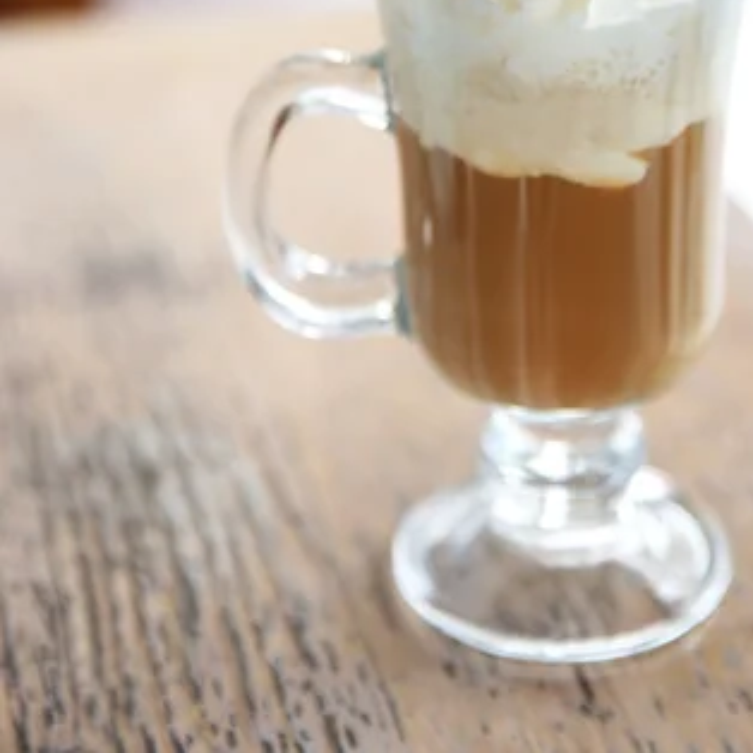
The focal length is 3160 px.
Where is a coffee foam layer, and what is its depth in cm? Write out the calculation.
Position in the image: (552, 73)
Opposite edges: (389, 63), (725, 77)
Size in pixels = √((725 − 389)² + (77 − 63)²) = 336 px
Real size ≈ 6.3 cm
Depth = focal length × real size ÷ size in pixels = 3160 × 6.3 ÷ 336 = 59.2 cm
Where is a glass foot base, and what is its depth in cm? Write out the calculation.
Position in the image: (562, 571)
Opposite edges: (394, 571), (730, 571)
Size in pixels = 730 − 394 = 336 px
Real size ≈ 6.8 cm
Depth = focal length × real size ÷ size in pixels = 3160 × 6.8 ÷ 336 = 64.0 cm
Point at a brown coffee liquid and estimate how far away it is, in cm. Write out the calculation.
Position in the image: (564, 274)
Opposite edges: (408, 284), (720, 264)
Size in pixels = √((720 − 408)² + (284 − 264)²) = 313 px
Real size ≈ 6.1 cm
Depth = focal length × real size ÷ size in pixels = 3160 × 6.1 ÷ 313 = 61.6 cm
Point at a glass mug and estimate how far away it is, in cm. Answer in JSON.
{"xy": [535, 274], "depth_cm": 61.1}
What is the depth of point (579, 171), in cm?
60.0
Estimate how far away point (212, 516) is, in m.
0.657
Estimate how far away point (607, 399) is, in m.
0.627
